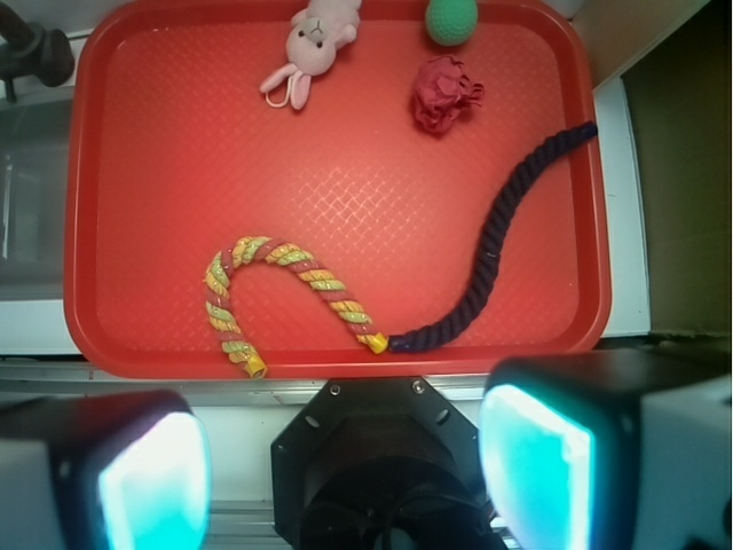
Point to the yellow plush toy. I don't see any yellow plush toy in this image.
If I'm looking through this camera, how far away is the red crumpled fabric toy at pixel (x=443, y=94), in cm? It's 24.6 centimeters away.
Locate the green ball and estimate the distance from the camera (cm). (x=450, y=20), 26.5 centimeters
What's the depth of the pink plush bunny at pixel (x=312, y=45) in this frame, in cm? Its depth is about 26.1 centimeters.
